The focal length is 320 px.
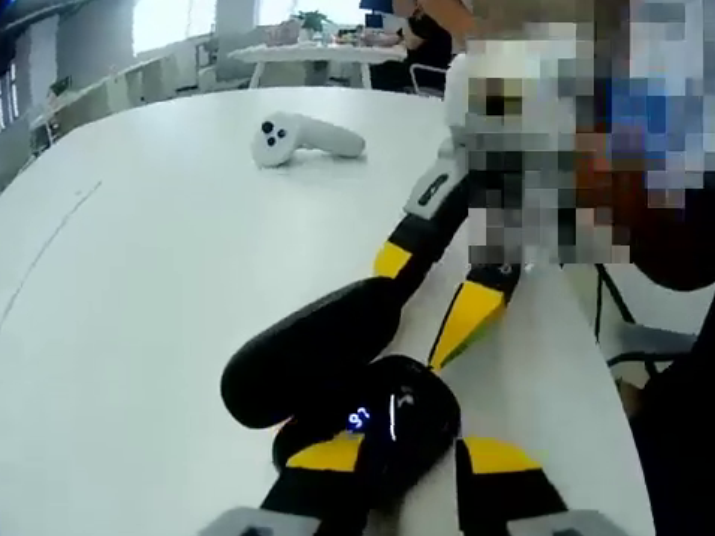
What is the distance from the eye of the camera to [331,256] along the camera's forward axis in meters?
0.241

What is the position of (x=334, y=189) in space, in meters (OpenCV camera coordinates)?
(-0.025, -0.079, 0.313)

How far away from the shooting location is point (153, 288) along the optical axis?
207 millimetres

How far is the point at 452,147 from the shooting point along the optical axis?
181mm

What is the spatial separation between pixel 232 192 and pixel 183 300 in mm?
142

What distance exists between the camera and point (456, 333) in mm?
140

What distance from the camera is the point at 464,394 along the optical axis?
0.535 feet

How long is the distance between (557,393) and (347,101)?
0.612 m

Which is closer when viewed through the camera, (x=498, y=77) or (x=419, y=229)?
(x=498, y=77)

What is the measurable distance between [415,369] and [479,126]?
0.129 m

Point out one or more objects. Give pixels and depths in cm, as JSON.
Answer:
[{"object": "white controller", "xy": [304, 141], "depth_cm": 33.5}]

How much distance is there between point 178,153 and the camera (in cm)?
38.1

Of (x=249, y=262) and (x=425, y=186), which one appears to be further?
(x=249, y=262)

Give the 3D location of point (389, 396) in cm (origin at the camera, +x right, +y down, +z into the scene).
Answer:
(1.4, 5.9, 13.7)

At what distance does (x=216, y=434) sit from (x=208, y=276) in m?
0.119

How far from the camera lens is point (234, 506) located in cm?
11.2

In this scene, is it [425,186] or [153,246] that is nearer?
[425,186]

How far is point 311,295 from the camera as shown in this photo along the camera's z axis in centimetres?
21.2
